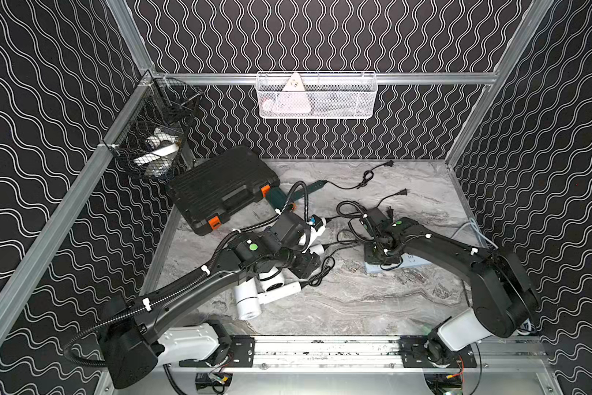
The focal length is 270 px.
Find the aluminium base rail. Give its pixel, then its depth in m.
(277, 353), 0.768 m
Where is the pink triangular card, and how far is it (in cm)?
(293, 98), 87.4 cm
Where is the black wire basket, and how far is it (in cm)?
(149, 142), 85.4 cm
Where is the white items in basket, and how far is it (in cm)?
(164, 147), 77.7 cm
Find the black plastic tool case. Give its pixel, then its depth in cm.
(207, 193), 102.4 cm
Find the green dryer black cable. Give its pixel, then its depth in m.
(368, 175), 1.174 m
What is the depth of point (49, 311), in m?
0.580
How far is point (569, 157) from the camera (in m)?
1.083
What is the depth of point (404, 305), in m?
0.842
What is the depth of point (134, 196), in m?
0.860
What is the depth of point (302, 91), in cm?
91.9
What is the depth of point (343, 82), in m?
0.934
